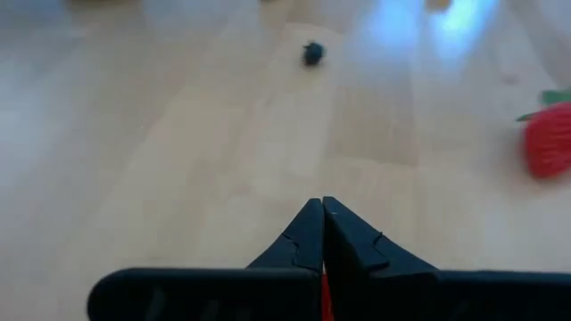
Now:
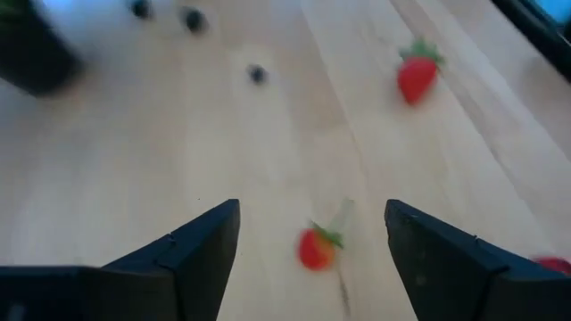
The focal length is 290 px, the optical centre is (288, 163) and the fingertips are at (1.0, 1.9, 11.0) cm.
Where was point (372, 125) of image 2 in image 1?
[458, 181]
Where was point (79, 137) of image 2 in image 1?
[59, 47]
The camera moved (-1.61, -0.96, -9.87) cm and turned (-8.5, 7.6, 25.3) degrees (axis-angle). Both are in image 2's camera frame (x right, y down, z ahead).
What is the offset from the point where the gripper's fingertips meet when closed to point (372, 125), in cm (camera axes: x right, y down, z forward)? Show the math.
Same point in image 1: (458, 181)
Lens distortion: small
Without the rotation = (458, 181) rotated by (8.5, -7.6, -25.3) degrees = (396, 76)
Disparity in y = 76 - 125 = -49 px
Pixels from centre = 76 - 163 = -87 px
Depth = (focal length · move down - pixels from centre · move ahead) / disparity = (290 · (-0.96) - (-87) · (-9.87)) / (-49) = (-278.4 - 858.69) / (-49) = -1137.09 / (-49) = 23.2 cm
Right of the camera = (x - centre x) · depth / focal length = (372 - 288) · 23.2 / 290 = 6.7 cm
Down from the camera = (y - centre y) · depth / focal length = (125 - 163) · 23.2 / 290 = -3.0 cm
From the fingertips = (right, down, depth) - fingertips = (6.7, -3.0, 23.2) - (1.0, 1.9, 11.0) = (5.7, -4.9, 12.2) cm
Between the fingers? no
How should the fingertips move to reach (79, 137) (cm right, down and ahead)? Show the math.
Same point in image 1: (59, 47)
Lens distortion: small
Without the rotation = (59, 47) rotated by (8.5, -7.6, -25.3) degrees = (-70, 118)
Disparity in x = -70 - 79 = -149 px
Pixels from centre = -70 - 288 = -358 px
Depth = (focal length · move right - pixels from centre · move ahead) / disparity = (290 · (-1.61) - (-358) · (-9.87)) / (-149) = (-466.9 - 3533.46) / (-149) = -4000.36 / (-149) = 26.8 cm
Right of the camera ≈ -19.5 cm
Down from the camera ≈ -2.4 cm
From the fingertips = (right, down, depth) - fingertips = (-19.5, -2.4, 26.8) - (1.0, 1.9, 11.0) = (-20.5, -4.3, 15.8) cm
Between the fingers? no
